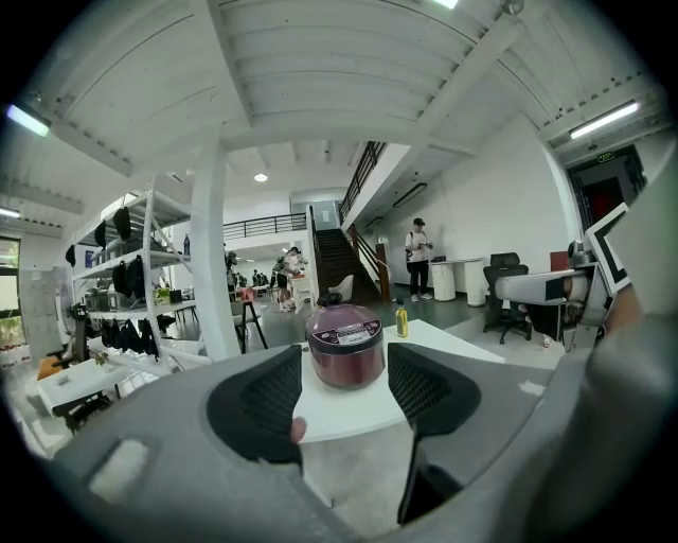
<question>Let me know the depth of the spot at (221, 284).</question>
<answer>About 123 centimetres</answer>
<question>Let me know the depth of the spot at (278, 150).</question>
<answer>About 487 centimetres</answer>
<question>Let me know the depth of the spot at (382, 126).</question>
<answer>About 138 centimetres</answer>
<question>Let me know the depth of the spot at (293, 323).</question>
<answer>About 270 centimetres</answer>
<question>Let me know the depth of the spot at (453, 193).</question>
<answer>About 247 centimetres</answer>
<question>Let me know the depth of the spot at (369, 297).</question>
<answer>About 385 centimetres</answer>
